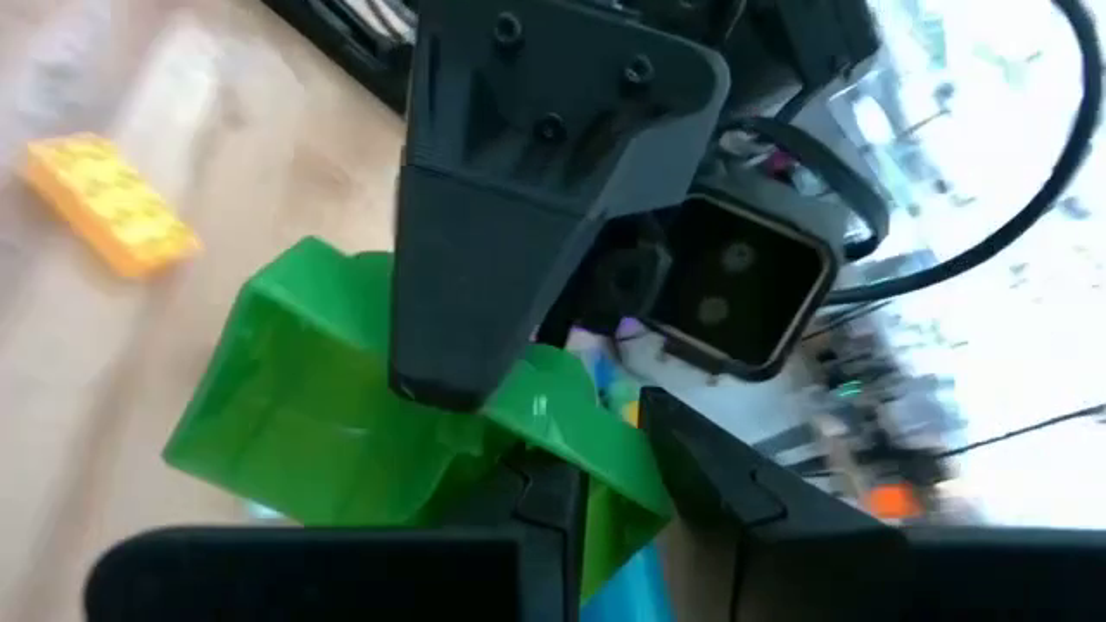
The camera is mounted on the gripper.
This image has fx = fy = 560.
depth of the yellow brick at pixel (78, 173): 24.7 cm
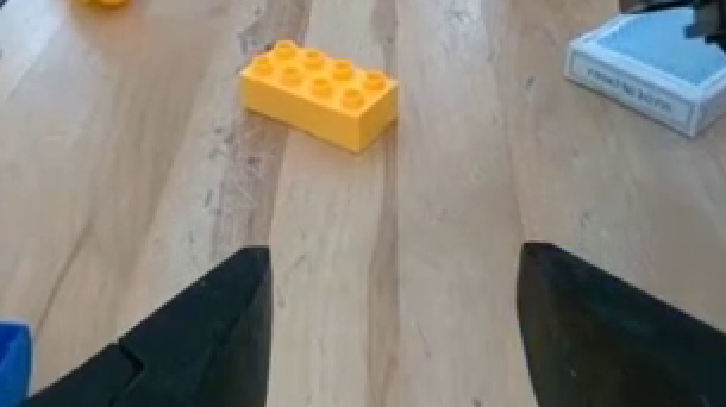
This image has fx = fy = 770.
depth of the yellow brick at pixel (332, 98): 32.4 cm
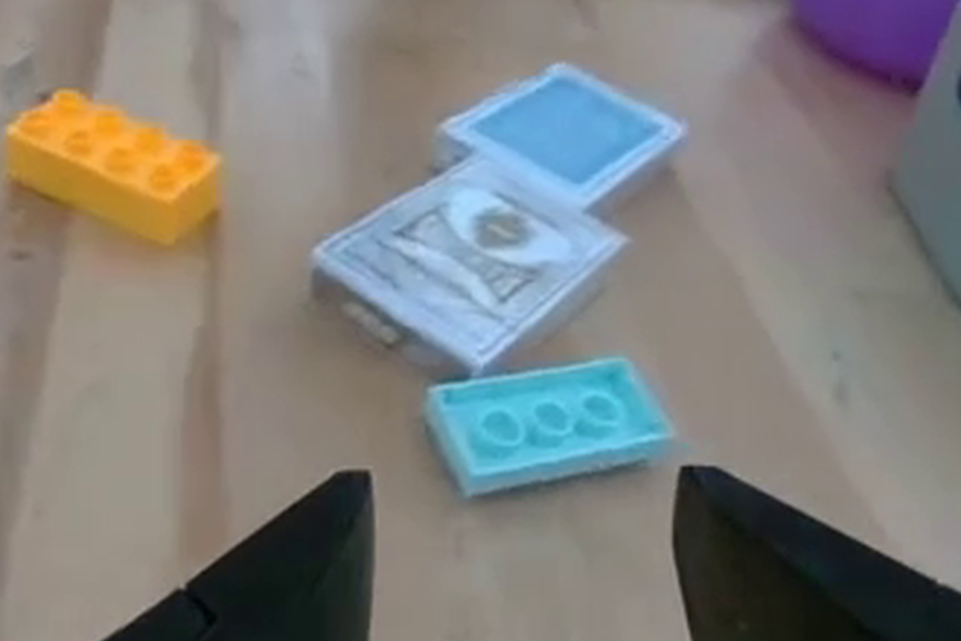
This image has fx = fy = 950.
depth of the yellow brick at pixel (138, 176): 29.5 cm
